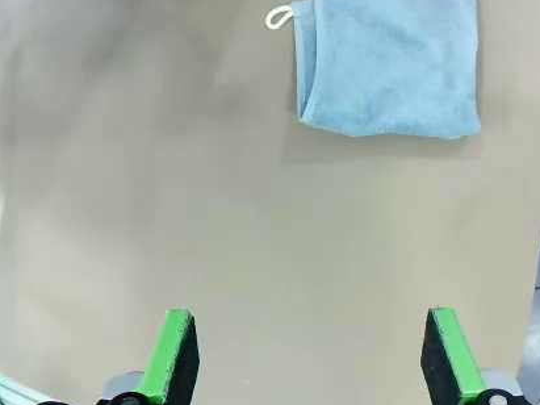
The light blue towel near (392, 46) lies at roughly 0.431m from the camera.
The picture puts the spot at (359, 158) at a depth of 0.461m.
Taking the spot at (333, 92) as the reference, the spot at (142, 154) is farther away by 0.096m.
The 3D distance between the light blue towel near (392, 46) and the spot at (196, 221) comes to 0.269m.
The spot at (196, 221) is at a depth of 0.505m.
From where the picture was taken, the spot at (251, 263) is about 0.487m away.
